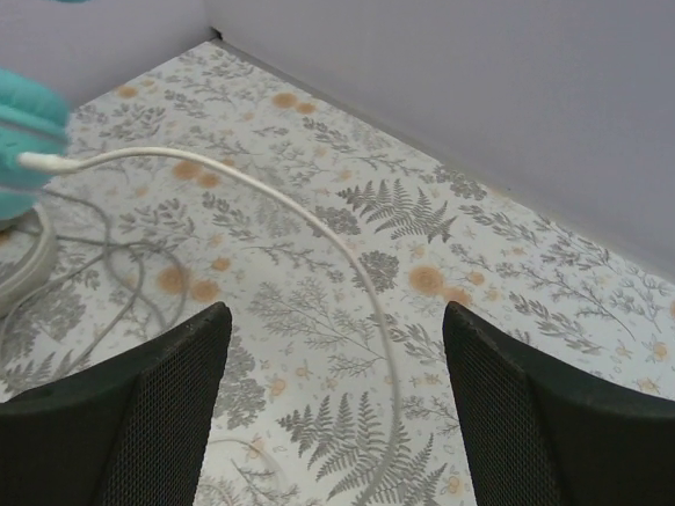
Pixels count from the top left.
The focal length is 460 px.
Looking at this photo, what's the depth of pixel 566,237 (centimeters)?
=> 56.2 cm
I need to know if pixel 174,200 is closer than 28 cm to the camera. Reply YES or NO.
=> NO
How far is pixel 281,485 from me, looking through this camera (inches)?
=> 15.5 in
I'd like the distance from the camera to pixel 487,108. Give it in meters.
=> 0.582 m
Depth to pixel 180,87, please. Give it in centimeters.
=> 74.7 cm
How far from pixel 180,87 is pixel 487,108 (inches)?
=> 19.2 in
